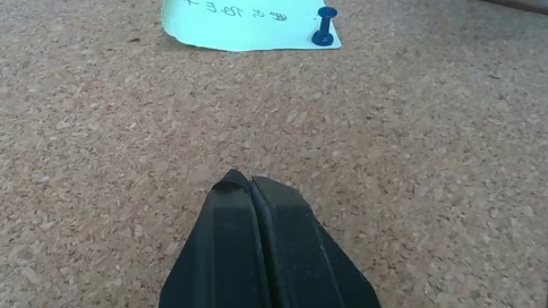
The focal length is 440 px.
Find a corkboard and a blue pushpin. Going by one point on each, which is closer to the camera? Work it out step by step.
Corkboard: pixel (42, 143), depth ≈ 14.0 cm
Blue pushpin: pixel (323, 36), depth ≈ 17.8 cm
Comparison: 14.0 < 17.8
Closer: corkboard
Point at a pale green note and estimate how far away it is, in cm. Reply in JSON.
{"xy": [217, 10], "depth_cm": 19.4}
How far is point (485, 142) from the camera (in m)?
0.14
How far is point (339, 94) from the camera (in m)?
0.15
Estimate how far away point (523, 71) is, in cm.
16.3
